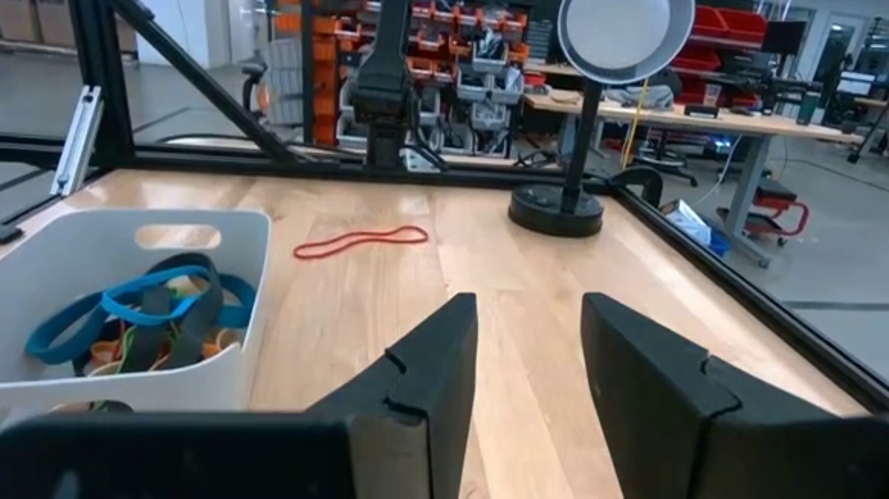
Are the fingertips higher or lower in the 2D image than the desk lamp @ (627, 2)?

Lower

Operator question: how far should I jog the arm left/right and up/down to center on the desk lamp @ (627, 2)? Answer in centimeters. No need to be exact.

Right 12 cm, up 9 cm

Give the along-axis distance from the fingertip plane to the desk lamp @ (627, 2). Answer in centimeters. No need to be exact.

~40 cm

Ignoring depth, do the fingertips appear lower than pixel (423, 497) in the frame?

No

